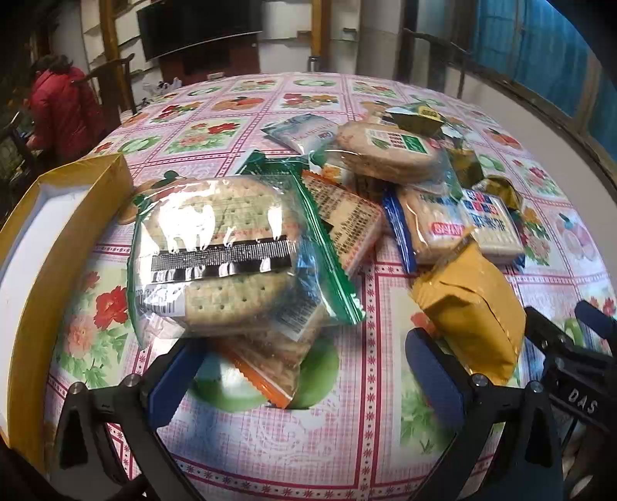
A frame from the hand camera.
Q1. Need depth of the surface at (223, 243) from the camera. Round it.
A1. 0.09 metres

Q2. Tell me: the surface at (361, 445) or the surface at (170, 111), which is nearer the camera?
A2. the surface at (361, 445)

Q3. camera to the surface at (199, 420) distance pls
Round it.
A3. 0.08 metres

Q4. I need to know if the surface at (304, 110) is closer than 0.2 metres to the camera. Write 1 for yes and 0 for no.
A4. 0

Q5. Is it the surface at (208, 120) or the surface at (220, 228) that's farther from the camera?
A5. the surface at (208, 120)

